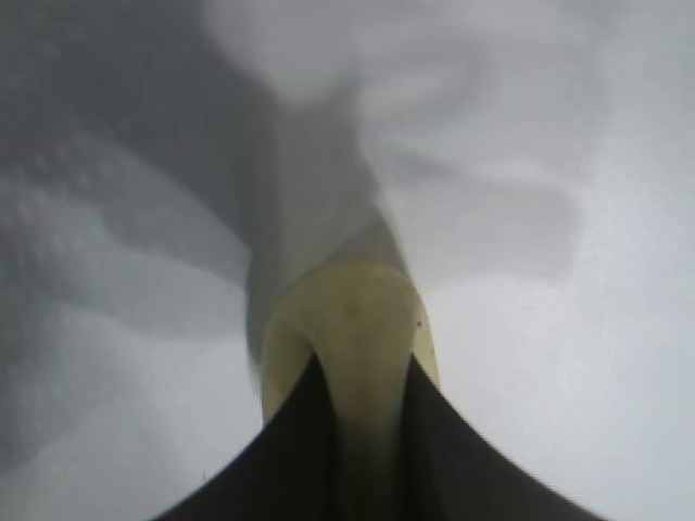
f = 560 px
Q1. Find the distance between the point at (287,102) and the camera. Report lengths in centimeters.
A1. The range from the camera to the point at (287,102) is 13.0 centimeters.

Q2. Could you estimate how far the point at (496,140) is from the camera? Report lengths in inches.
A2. Seen from the camera, the point at (496,140) lies at a depth of 5.2 inches.

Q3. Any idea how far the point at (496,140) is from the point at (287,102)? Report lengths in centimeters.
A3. The Euclidean distance from the point at (496,140) to the point at (287,102) measures 5.0 centimeters.

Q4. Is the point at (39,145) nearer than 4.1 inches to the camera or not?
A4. no

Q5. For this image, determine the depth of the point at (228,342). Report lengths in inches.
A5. The distance between the lens and the point at (228,342) is 6.0 inches.

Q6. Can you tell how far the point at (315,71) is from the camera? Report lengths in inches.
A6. Seen from the camera, the point at (315,71) lies at a depth of 5.0 inches.

